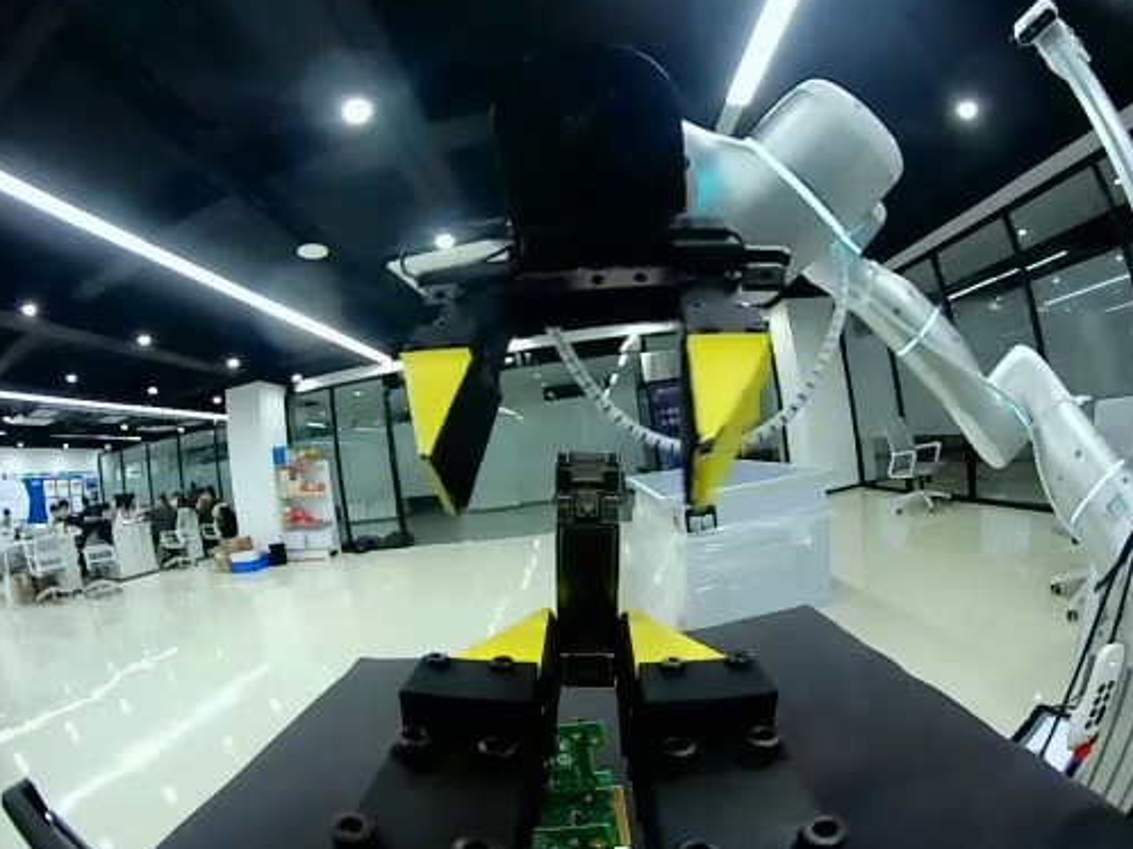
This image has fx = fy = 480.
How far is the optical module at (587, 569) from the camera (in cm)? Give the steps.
Physical size ≈ 1.4 cm
Endpoints: (556, 569), (619, 569)
Size in the image = 619 - 556 = 63 px
Distance from the camera = focal length * physical size / size in the image = 480 * 1.4 / 63 = 10.7 cm
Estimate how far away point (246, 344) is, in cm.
425.7
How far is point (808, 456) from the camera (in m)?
5.24
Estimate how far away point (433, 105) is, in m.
1.88
